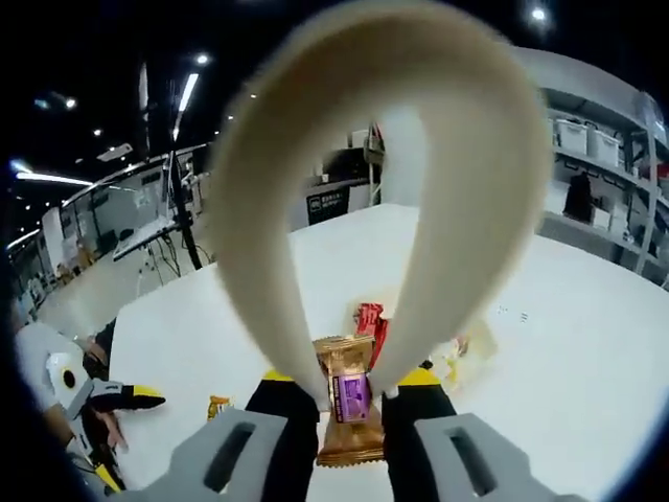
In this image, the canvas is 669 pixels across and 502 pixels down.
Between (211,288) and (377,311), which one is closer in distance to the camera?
(377,311)

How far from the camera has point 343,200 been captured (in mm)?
2406

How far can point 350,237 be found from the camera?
26.79 inches

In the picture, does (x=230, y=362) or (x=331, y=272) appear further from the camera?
(x=331, y=272)

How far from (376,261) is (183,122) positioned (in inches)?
190.54

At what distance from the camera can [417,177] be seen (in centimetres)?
225.4

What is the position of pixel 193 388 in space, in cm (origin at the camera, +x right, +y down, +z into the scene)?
(-20.7, 17.2, 20.7)

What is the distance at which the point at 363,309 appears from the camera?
305 millimetres

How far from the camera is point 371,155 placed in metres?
2.378

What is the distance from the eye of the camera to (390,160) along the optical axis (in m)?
2.405

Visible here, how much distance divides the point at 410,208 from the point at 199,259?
1.000 m

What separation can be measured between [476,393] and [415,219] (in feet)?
2.413

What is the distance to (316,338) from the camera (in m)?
0.307

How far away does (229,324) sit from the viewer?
13.10 inches

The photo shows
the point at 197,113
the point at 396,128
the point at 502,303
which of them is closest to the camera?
the point at 502,303

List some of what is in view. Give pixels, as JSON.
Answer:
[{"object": "small wrapped snack", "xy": [346, 410]}]

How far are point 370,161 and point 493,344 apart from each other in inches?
100.71

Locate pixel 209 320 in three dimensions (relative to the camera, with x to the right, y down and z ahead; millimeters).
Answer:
(-254, 109, 340)
